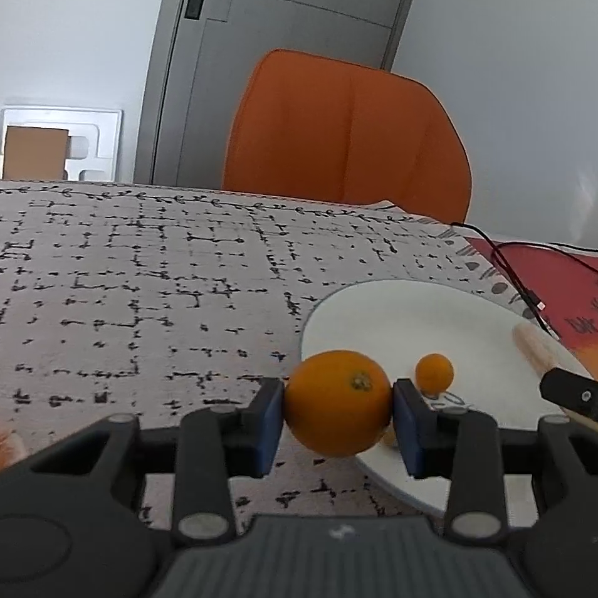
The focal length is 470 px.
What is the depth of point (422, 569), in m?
0.050
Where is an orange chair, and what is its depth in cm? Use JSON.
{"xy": [346, 130], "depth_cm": 80.2}
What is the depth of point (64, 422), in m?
0.194
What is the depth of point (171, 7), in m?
1.302
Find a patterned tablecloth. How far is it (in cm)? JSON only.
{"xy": [95, 287], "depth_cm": 28.8}
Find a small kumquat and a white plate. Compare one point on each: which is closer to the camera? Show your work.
Small kumquat: at (434, 372), depth: about 27.9 cm
White plate: at (427, 312), depth: about 33.3 cm
Depths: 27.9 < 33.3
Closer: small kumquat
